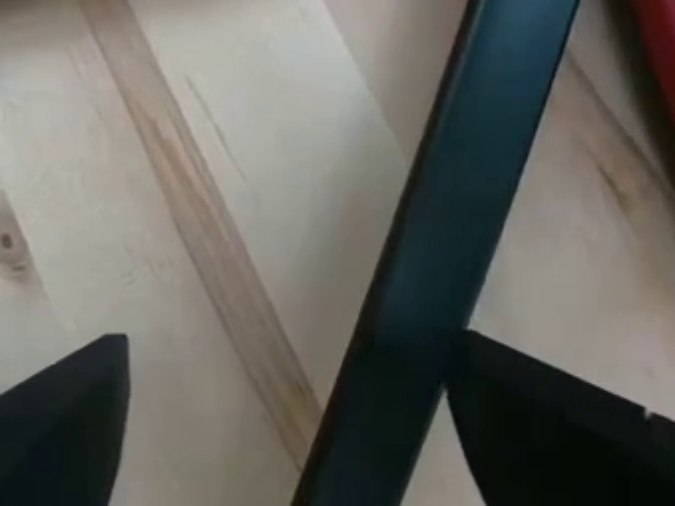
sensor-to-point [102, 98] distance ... 14.4 centimeters
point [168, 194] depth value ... 14.3 centimeters
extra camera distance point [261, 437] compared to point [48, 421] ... 6.8 centimeters
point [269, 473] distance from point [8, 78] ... 10.6 centimeters
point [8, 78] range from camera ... 14.0 centimeters
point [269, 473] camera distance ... 13.7 centimeters
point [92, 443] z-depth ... 8.3 centimeters
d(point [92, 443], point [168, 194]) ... 7.2 centimeters
